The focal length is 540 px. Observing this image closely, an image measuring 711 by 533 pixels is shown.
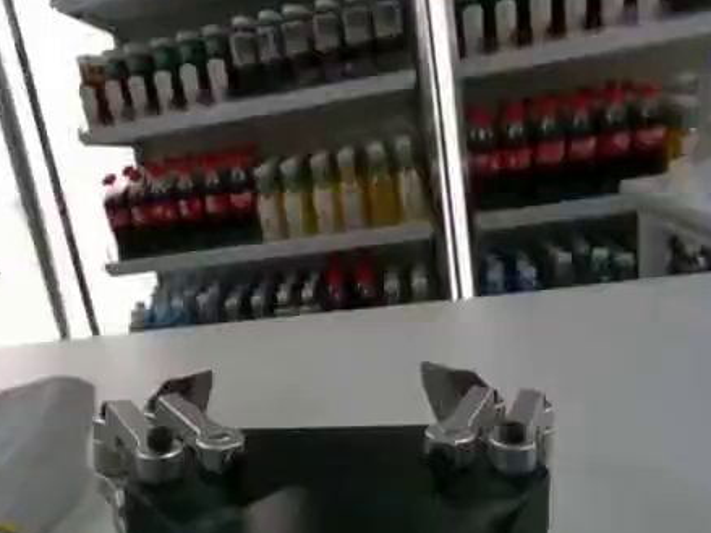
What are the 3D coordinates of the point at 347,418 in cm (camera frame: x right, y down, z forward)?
(-0.7, 11.2, 39.7)

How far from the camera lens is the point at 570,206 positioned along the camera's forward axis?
50.40 inches

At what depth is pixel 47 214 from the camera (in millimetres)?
2094

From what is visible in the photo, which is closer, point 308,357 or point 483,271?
point 308,357

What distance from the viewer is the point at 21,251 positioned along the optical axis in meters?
2.176

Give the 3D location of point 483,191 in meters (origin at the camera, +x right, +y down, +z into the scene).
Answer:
(0.308, -0.181, 1.342)

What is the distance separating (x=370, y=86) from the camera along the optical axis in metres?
1.286

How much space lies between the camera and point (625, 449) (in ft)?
1.082

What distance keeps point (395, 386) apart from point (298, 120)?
1.311 m

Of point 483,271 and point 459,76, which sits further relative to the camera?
point 483,271

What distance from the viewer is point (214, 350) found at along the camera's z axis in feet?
1.832

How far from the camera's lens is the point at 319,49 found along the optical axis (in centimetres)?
130.2

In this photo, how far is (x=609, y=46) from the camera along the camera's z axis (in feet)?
4.034

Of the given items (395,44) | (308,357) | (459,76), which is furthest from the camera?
(395,44)

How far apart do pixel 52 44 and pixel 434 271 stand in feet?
5.449

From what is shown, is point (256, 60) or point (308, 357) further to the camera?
point (256, 60)

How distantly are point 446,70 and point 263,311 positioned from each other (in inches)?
29.18

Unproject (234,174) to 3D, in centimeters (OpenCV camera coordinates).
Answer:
(-31.7, -23.9, 137.1)

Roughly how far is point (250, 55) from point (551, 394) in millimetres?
1177

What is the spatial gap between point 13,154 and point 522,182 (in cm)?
190.5

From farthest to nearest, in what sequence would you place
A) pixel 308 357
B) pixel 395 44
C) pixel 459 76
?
pixel 395 44
pixel 459 76
pixel 308 357

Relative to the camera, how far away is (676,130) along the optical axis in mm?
1252

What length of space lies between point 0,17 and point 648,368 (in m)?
2.392
